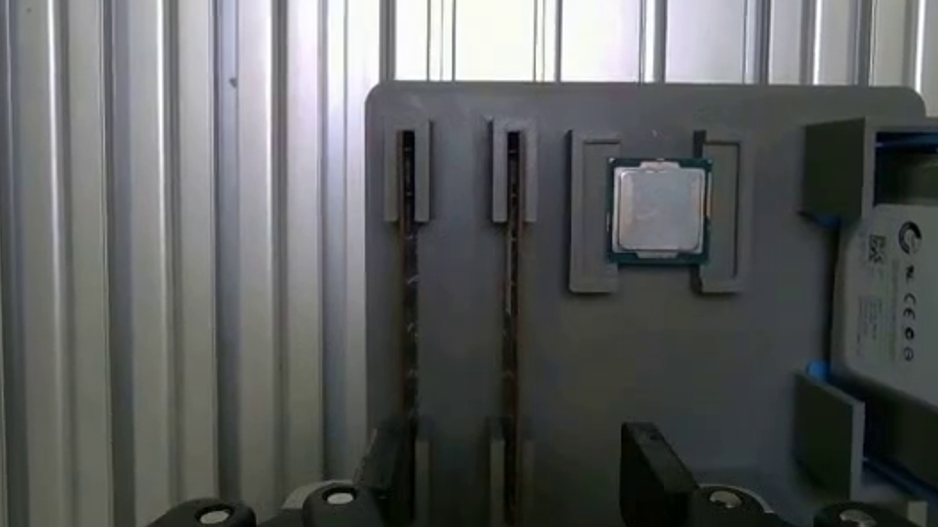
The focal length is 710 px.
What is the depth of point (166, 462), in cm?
26.2
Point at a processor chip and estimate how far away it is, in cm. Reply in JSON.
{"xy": [661, 196], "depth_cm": 24.3}
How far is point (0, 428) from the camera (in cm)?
26.0
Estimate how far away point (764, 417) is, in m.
0.26
